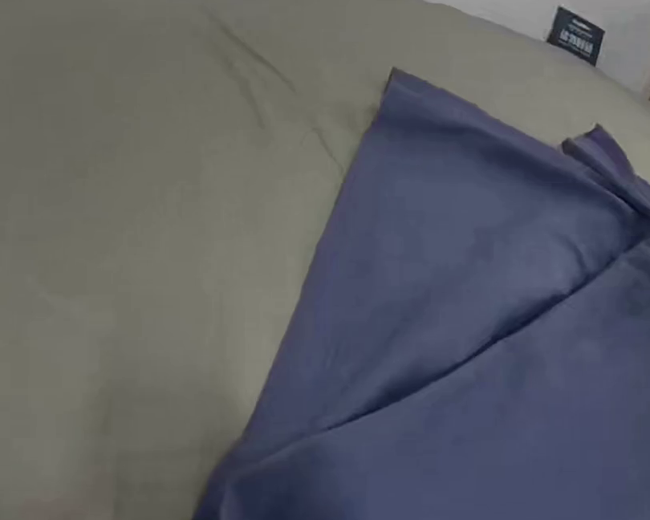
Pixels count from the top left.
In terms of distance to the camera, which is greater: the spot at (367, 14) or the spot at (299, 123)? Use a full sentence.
For the spot at (367, 14) versus the spot at (299, 123), the deeper object is the spot at (367, 14).

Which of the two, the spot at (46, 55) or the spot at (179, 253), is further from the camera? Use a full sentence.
Looking at the spot at (46, 55) and the spot at (179, 253), the one further back is the spot at (46, 55).

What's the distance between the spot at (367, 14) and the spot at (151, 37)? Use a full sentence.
Going straight from the spot at (367, 14) to the spot at (151, 37) covers 34.4 cm.

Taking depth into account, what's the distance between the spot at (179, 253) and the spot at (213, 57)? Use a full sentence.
The actual distance between the spot at (179, 253) and the spot at (213, 57) is close to 23.7 cm.

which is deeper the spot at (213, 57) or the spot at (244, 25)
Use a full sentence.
Seen from the camera, of the spot at (213, 57) and the spot at (244, 25) the further one is the spot at (244, 25).

